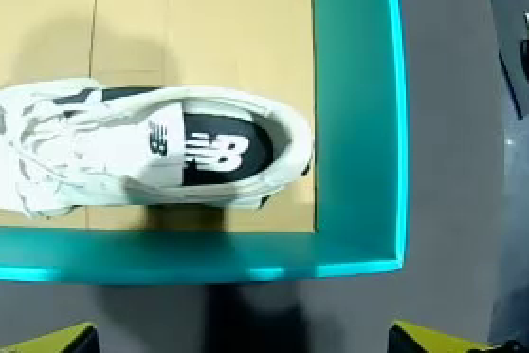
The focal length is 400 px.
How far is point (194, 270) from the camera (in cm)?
21.8
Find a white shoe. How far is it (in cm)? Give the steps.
Location: (126, 148)
Opposite edges: (123, 93), (128, 205)
Apparent size = √((128 − 123)² + (205 − 93)²) = 112 px
True size ≈ 7.1 cm
Distance = focal length × true size / apparent size = 400 × 7.1 / 112 = 25.4 cm
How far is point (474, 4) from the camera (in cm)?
42.6
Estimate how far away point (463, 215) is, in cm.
42.6
